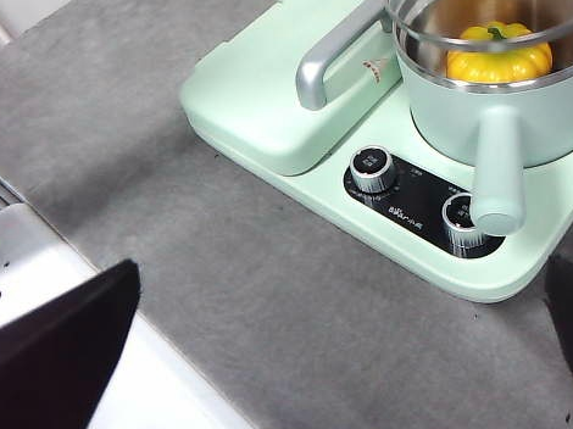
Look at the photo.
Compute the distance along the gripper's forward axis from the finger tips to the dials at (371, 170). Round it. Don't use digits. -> Eleven inches
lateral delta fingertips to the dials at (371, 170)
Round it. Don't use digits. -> Right one inch
